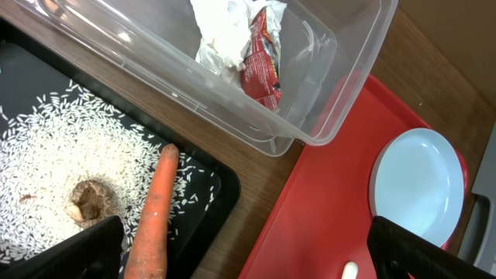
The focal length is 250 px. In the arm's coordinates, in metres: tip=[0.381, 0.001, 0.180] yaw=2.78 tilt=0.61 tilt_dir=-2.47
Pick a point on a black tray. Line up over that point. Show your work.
Black tray: pixel (209, 186)
Where the gripper would land: (188, 180)
Error right in the image: about 0.024 m
Error up in the image: about -0.006 m
Image right, in the arm's axes = (cos(yaw), sin(yaw)) = (cos(2.78), sin(2.78)) = (-0.935, 0.354)
Image up, in the arm's axes = (-sin(yaw), cos(yaw)) = (-0.354, -0.935)
Move = error right * image right + error up * image up = 0.024 * (-0.935, 0.354) + (-0.006) * (-0.354, -0.935) = (-0.020, 0.014) m
New position = tip + move = (0.381, 0.001) + (-0.020, 0.014) = (0.361, 0.015) m
Distance to move = sqrt((-0.020)^2 + 0.014^2) = 0.024 m
Lined up to begin with (within 0.02 m)? 0.024 >= 0.02, so no
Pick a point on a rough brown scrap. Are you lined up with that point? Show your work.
Rough brown scrap: pixel (88, 202)
Where the gripper would land: (188, 180)
Error right in the image: about -0.089 m
Error up in the image: about -0.014 m
Image right, in the arm's axes = (cos(yaw), sin(yaw)) = (cos(2.78), sin(2.78)) = (-0.935, 0.354)
Image up, in the arm's axes = (-sin(yaw), cos(yaw)) = (-0.354, -0.935)
Move = error right * image right + error up * image up = -0.089 * (-0.935, 0.354) + (-0.014) * (-0.354, -0.935) = (0.088, -0.018) m
New position = tip + move = (0.381, 0.001) + (0.088, -0.018) = (0.469, -0.017) m
Distance to move = sqrt(0.088^2 + (-0.018)^2) = 0.090 m
Lined up (within 0.02 m)? 0.090 >= 0.02, so no
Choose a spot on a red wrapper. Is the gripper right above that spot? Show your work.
Red wrapper: pixel (262, 71)
Where the gripper would land: (188, 180)
Error right in the image: about 0.062 m
Error up in the image: about 0.110 m
Image right, in the arm's axes = (cos(yaw), sin(yaw)) = (cos(2.78), sin(2.78)) = (-0.935, 0.354)
Image up, in the arm's axes = (-sin(yaw), cos(yaw)) = (-0.354, -0.935)
Move = error right * image right + error up * image up = 0.062 * (-0.935, 0.354) + 0.110 * (-0.354, -0.935) = (-0.097, -0.081) m
New position = tip + move = (0.381, 0.001) + (-0.097, -0.081) = (0.284, -0.080) m
Distance to move = sqrt((-0.097)^2 + (-0.081)^2) = 0.126 m
Lined up (within 0.02 m)? 0.126 >= 0.02, so no
